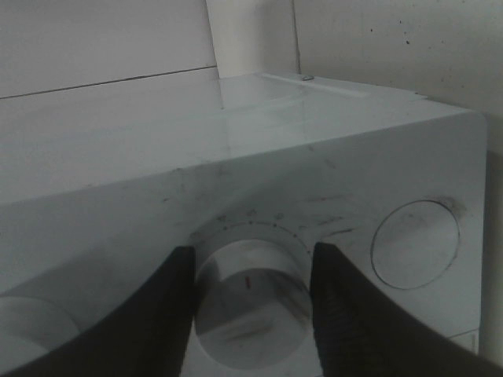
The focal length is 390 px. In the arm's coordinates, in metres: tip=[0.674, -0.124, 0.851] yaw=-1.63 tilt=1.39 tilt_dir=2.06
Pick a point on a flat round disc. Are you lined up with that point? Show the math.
Flat round disc: at (416, 244)
Going straight down, the gripper lands at: (252, 275)
Error right in the picture ≈ -0.005 m, after correcting for the viewing angle (in raw pixels, the point is right of the landing spot)
Error up in the picture ≈ -0.013 m, after correcting for the viewing angle (in raw pixels, the point is above the landing spot)
Picture right, in the arm's axes = (cos(yaw), sin(yaw)) = (cos(-1.63), sin(-1.63)) = (-0.059, -0.998)
Picture up, in the arm's axes = (-sin(yaw), cos(yaw)) = (0.998, -0.059)
Move = error right × picture right + error up × picture up = -0.005 × (-0.059, -0.998) + (-0.013) × (0.998, -0.059) = (-0.013, 0.006) m
New position = tip + move = (0.674, -0.124) + (-0.013, 0.006) = (0.661, -0.118) m
Length of the move = √((-0.013)² + 0.006²) = 0.014 m
Lined up (within 0.02 m)? 0.014 < 0.02, so yes
